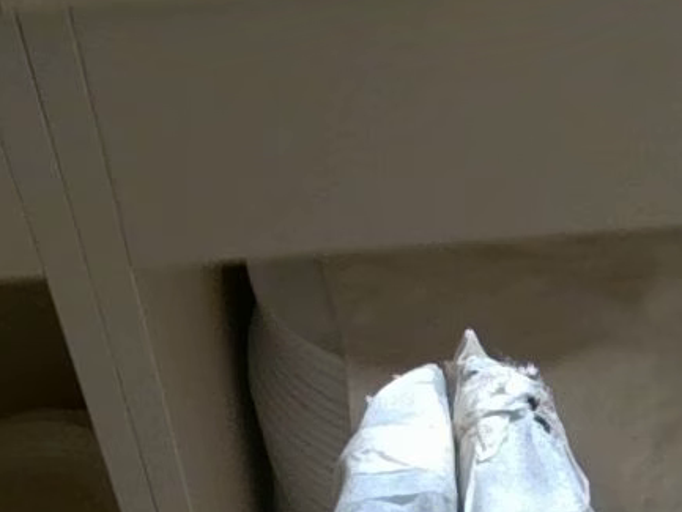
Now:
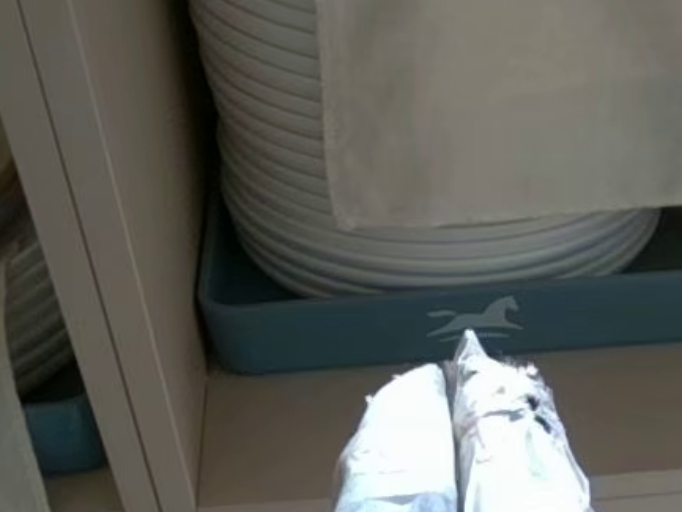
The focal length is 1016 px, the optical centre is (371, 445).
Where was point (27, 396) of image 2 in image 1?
out of view
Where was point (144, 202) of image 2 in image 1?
out of view
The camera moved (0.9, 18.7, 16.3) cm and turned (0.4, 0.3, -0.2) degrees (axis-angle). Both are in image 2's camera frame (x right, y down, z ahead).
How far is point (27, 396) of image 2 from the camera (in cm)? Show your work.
In image 1: out of view, so can't triangulate
Depth by eye ≈ 42.5 cm
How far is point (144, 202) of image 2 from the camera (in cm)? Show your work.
In image 1: out of view, so can't triangulate
Depth by eye ≈ 36.6 cm
